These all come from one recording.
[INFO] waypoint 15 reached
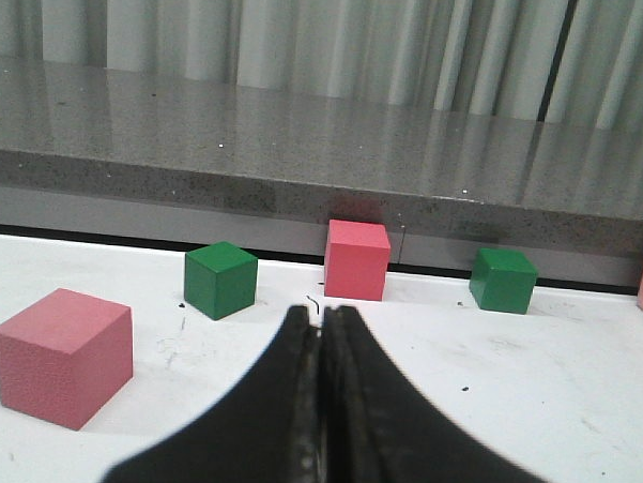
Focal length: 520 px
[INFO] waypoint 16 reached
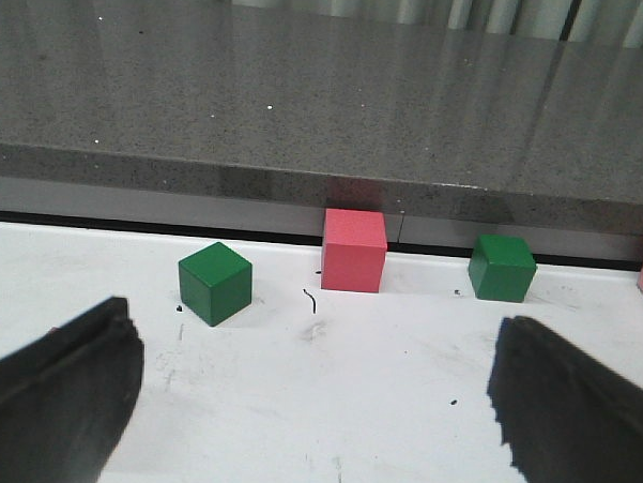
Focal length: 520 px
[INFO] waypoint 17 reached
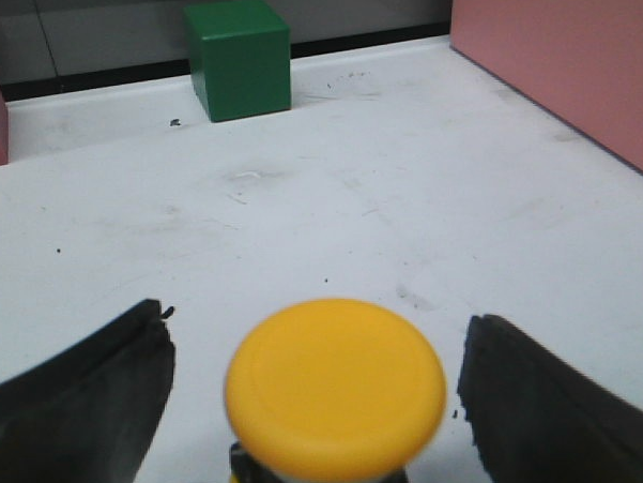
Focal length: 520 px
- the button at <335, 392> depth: 9.4 cm.
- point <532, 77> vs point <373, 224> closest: Point <373, 224>.
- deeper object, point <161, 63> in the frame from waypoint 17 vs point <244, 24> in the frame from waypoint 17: Point <161, 63> in the frame from waypoint 17.
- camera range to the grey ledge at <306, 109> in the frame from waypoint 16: 65.1 cm.
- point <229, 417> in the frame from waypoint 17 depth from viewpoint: 9.4 cm.
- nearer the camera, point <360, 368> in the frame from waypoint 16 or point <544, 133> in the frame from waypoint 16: Point <360, 368> in the frame from waypoint 16.
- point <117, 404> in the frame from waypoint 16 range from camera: 9.4 cm.
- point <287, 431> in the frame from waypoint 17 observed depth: 8.8 cm.
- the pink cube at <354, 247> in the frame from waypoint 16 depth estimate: 49.9 cm.
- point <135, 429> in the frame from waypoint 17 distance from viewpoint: 10.0 cm.
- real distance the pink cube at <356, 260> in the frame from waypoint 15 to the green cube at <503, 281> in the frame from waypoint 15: 15.0 cm.
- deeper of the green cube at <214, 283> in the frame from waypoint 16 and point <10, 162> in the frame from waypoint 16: Point <10, 162> in the frame from waypoint 16.
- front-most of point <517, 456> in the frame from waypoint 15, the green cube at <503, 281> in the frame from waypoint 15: Point <517, 456> in the frame from waypoint 15.
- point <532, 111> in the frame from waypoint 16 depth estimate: 71.7 cm.
